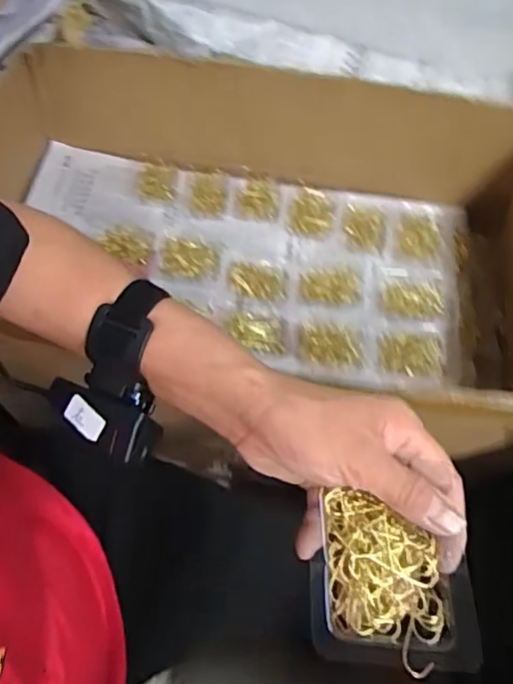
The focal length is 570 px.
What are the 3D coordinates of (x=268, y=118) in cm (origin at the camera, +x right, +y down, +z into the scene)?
(1.4, -26.4, 64.4)

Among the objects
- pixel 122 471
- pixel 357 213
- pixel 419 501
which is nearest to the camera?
pixel 419 501

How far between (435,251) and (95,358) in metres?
0.50

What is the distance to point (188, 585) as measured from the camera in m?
0.62

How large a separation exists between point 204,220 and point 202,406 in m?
0.42

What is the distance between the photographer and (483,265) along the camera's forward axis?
0.68m

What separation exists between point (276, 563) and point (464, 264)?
400mm

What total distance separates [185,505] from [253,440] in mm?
371

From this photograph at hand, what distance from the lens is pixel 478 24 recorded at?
2.143ft

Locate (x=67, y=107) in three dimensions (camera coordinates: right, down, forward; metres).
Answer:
(-0.241, -0.299, 0.668)

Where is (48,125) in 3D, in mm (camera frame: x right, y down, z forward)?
(-275, -286, 695)

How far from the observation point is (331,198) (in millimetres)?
729

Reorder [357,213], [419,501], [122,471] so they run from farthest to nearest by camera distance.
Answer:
[357,213]
[122,471]
[419,501]

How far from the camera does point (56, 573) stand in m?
0.43

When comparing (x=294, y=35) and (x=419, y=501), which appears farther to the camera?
(x=294, y=35)

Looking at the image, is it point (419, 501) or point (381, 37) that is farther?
point (381, 37)

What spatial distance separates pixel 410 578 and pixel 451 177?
0.51 meters

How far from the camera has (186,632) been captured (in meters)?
0.60

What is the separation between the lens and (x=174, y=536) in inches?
25.10

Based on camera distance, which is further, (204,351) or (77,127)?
(77,127)

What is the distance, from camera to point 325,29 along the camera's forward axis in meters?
0.69

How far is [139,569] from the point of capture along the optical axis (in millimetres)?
617

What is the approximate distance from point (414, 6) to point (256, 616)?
696 millimetres
